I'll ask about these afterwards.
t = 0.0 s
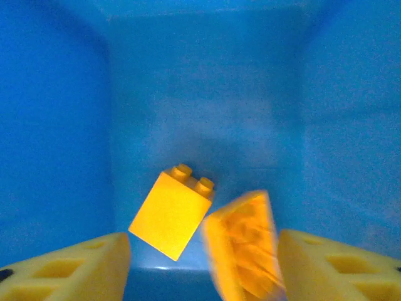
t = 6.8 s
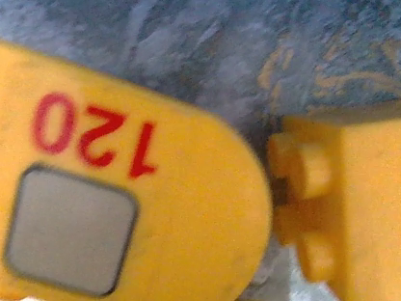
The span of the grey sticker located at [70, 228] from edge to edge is 2 centimetres.
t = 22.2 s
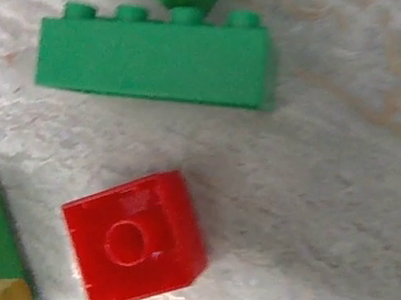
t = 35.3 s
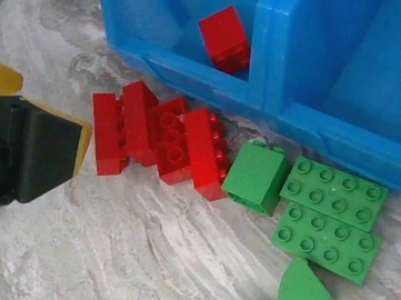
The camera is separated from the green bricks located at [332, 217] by 28 centimetres.
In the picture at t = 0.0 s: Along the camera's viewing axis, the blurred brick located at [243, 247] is 13 centimetres out.
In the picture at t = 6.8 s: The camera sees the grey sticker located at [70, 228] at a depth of 6 centimetres.
